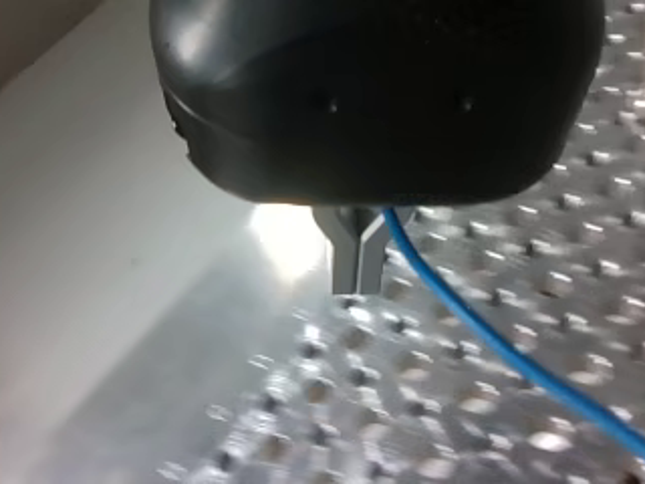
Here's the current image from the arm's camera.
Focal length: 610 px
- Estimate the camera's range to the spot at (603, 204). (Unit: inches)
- It's roughly 7.5in from the lens.
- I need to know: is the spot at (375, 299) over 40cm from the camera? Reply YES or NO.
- NO
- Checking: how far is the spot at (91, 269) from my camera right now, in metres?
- The camera is 0.250m from the spot at (91, 269).
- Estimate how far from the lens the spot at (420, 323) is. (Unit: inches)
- The camera is 7.2in from the spot at (420, 323).
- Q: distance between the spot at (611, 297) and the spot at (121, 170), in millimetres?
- Straight line: 218mm.
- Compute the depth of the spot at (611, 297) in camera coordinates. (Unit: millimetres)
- Its depth is about 169mm.
